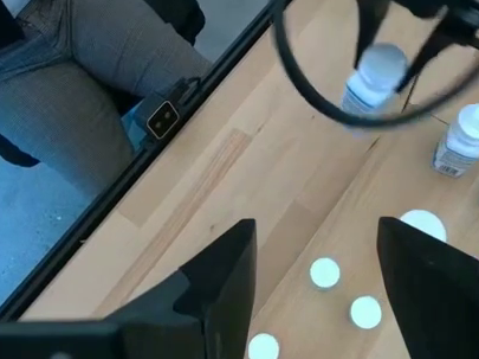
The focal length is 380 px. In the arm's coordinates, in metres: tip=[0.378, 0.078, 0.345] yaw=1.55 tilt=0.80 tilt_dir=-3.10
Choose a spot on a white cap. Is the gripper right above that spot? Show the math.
White cap: pixel (421, 218)
Where the gripper would land: (314, 322)
Offset right in the image ≈ 0.099 m
Offset up in the image ≈ 0.084 m
Image right, in the arm's axes = (cos(yaw), sin(yaw)) = (cos(1.55), sin(1.55)) = (0.021, 1.000)
Image up, in the arm's axes = (-sin(yaw), cos(yaw)) = (-1.000, 0.021)
Move = offset right * image right + offset up * image up = 0.099 * (0.021, 1.000) + 0.084 * (-1.000, 0.021) = (-0.082, 0.101) m
New position = tip + move = (0.378, 0.078) + (-0.082, 0.101) = (0.296, 0.179) m
Distance to move = sqrt((-0.082)^2 + 0.101^2) = 0.130 m
Lined up (within 0.02 m)? 0.130 >= 0.02, so no
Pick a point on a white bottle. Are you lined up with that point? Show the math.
White bottle: pixel (477, 126)
Where the gripper would land: (314, 322)
Offset right in the image ≈ 0.157 m
Offset up in the image ≈ 0.165 m
Image right, in the arm's axes = (cos(yaw), sin(yaw)) = (cos(1.55), sin(1.55)) = (0.021, 1.000)
Image up, in the arm's axes = (-sin(yaw), cos(yaw)) = (-1.000, 0.021)
Move = offset right * image right + offset up * image up = 0.157 * (0.021, 1.000) + 0.165 * (-1.000, 0.021) = (-0.162, 0.160) m
New position = tip + move = (0.378, 0.078) + (-0.162, 0.160) = (0.216, 0.238) m
Distance to move = sqrt((-0.162)^2 + 0.160^2) = 0.228 m
Lined up (within 0.02 m)? 0.228 >= 0.02, so no
